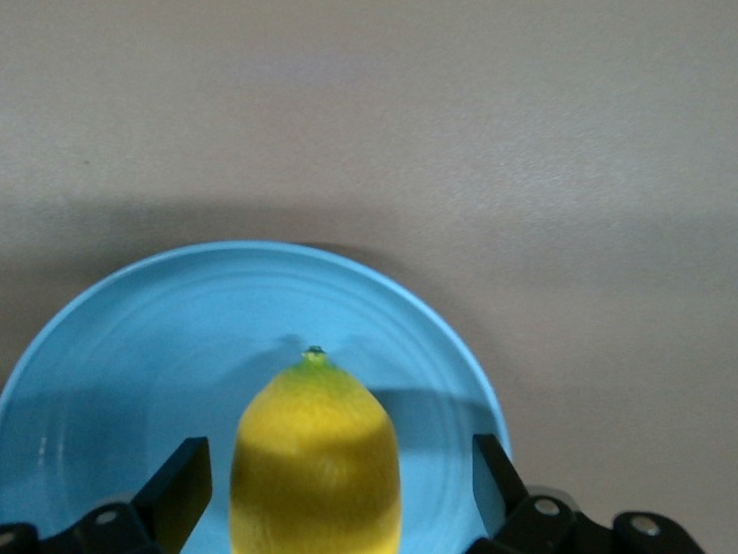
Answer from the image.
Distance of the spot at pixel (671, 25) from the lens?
roughly 17.2cm
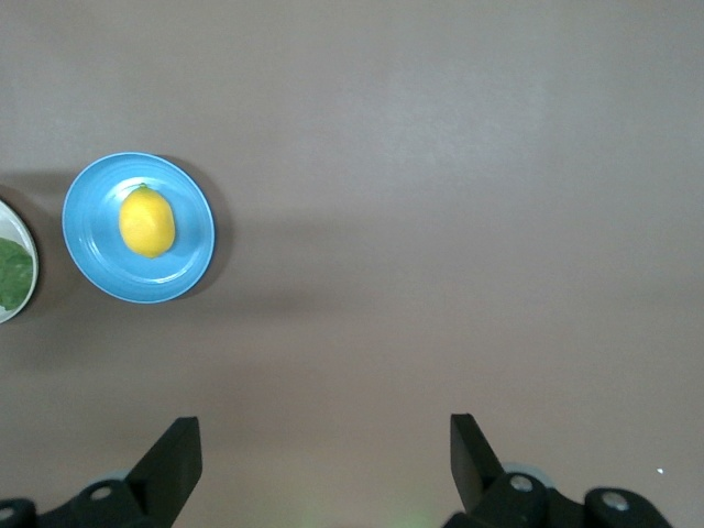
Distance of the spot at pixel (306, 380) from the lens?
roughly 61.3cm
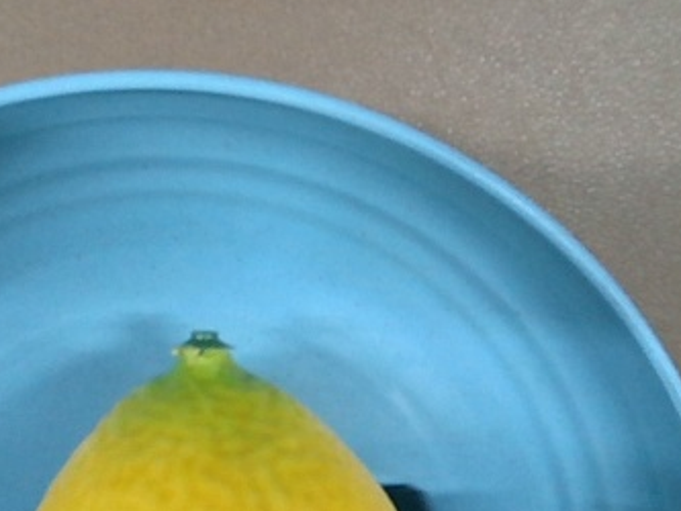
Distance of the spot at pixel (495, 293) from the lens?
roughly 13.6cm
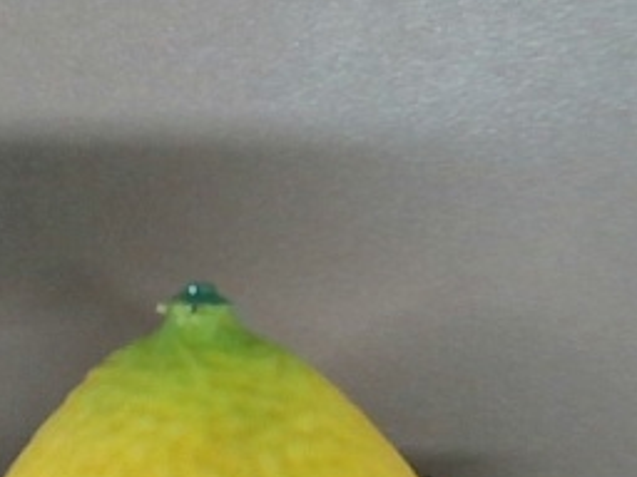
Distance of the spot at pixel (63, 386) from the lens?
roughly 17.6cm
